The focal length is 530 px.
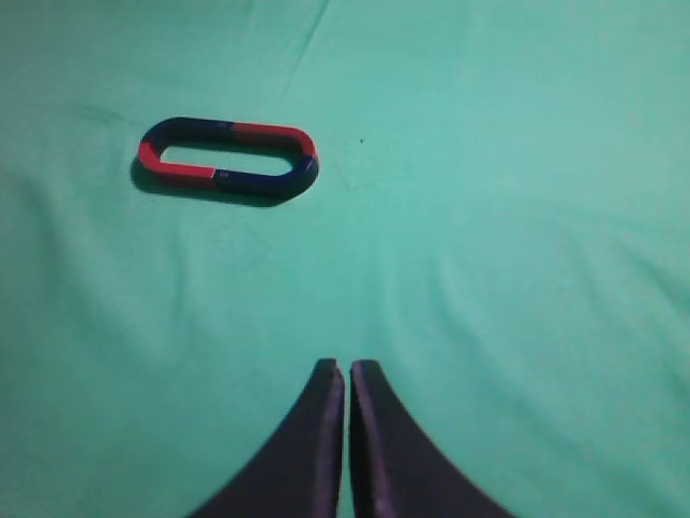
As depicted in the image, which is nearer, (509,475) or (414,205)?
(509,475)

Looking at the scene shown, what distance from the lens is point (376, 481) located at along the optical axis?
7.0 centimetres

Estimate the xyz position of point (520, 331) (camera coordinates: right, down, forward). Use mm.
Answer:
(120, 64, 369)

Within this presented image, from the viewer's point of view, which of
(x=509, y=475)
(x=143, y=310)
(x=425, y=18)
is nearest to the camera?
(x=509, y=475)

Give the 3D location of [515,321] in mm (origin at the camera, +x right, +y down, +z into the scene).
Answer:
(118, 57, 373)

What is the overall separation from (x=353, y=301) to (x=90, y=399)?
0.632ft

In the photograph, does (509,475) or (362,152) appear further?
(362,152)

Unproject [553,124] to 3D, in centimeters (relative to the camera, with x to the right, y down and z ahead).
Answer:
(17.4, -9.7, 44.8)

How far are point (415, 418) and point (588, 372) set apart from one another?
4.60 inches

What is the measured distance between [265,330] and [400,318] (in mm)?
98

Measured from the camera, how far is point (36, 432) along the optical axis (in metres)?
0.36

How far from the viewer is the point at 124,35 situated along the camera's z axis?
589 mm

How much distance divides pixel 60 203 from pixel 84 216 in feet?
0.10

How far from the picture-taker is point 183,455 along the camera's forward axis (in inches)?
13.36

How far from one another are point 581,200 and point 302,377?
25.0 cm

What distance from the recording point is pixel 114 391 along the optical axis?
0.36 meters

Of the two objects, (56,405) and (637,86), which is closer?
(56,405)

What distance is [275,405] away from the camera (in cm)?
35.4

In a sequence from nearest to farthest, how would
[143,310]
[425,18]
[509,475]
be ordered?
[509,475]
[143,310]
[425,18]

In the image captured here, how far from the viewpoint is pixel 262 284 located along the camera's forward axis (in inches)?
16.02

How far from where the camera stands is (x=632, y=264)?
380mm

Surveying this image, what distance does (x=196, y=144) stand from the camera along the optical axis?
19.49 inches

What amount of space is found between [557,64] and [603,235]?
0.18m
